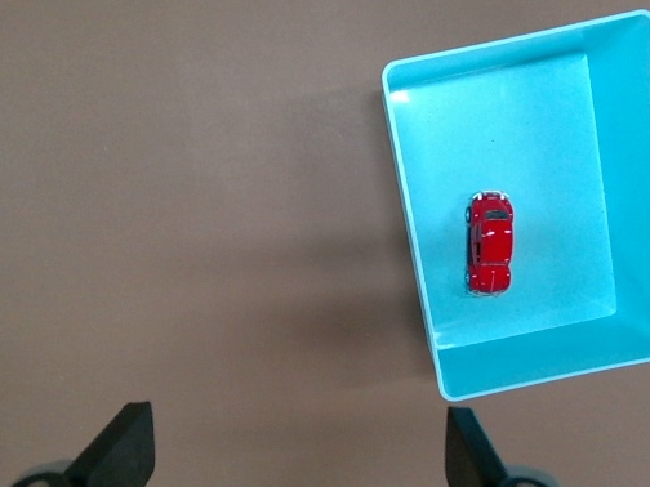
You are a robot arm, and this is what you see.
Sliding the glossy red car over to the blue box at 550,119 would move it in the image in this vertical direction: up.
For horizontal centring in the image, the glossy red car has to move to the left.
